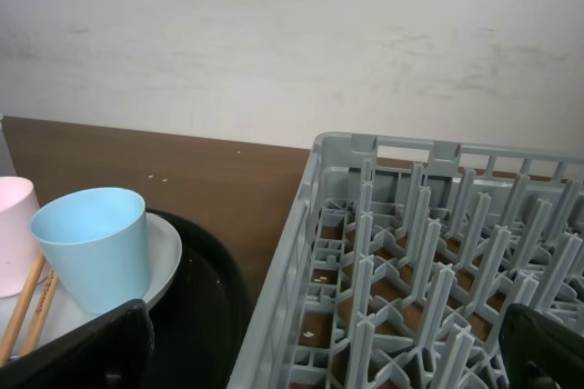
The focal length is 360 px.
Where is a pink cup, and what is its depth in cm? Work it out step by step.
Position in the image: (4, 250)
Opposite edges: (3, 177), (3, 296)
Apparent size = 296 - 177 = 119 px
Physical size ≈ 10.2 cm
Distance = focal length · physical size / apparent size = 360 · 10.2 / 119 = 30.9 cm
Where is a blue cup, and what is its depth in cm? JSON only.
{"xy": [88, 227], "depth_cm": 30.6}
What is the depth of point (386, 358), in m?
0.251
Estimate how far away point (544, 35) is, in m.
0.504
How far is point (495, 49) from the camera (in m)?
0.523
